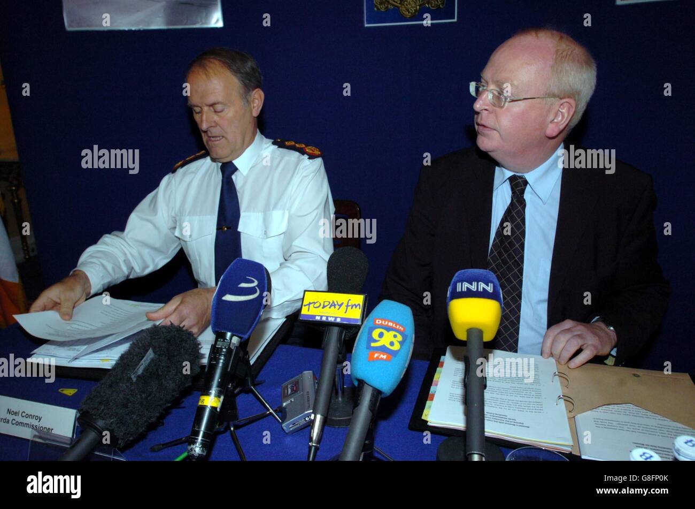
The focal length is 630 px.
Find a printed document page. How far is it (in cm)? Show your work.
Pixel: (507, 397)
Edge pixels: (440, 381), (566, 414)
Apparent size = √((566 - 440)² + (414 - 381)²) = 130 px
True size ≈ 19.1 cm
Depth = focal length · true size / apparent size = 630 · 19.1 / 130 = 92.6 cm
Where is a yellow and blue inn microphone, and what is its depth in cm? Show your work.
Pixel: (475, 303)
Edge pixels: (473, 268), (484, 341)
Apparent size = √((484 - 473)² + (341 - 268)²) = 74 px
True size ≈ 7.7 cm
Depth = focal length · true size / apparent size = 630 · 7.7 / 74 = 65.6 cm
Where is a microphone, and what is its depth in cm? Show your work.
Pixel: (334, 336)
Edge pixels: (311, 460), (351, 247)
Apparent size = √((351 - 311)² + (460 - 247)²) = 217 px
True size ≈ 24.8 cm
Depth = focal length · true size / apparent size = 630 · 24.8 / 217 = 72.0 cm
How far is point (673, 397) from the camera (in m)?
0.921
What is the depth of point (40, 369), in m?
1.051
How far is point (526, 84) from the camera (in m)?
1.234
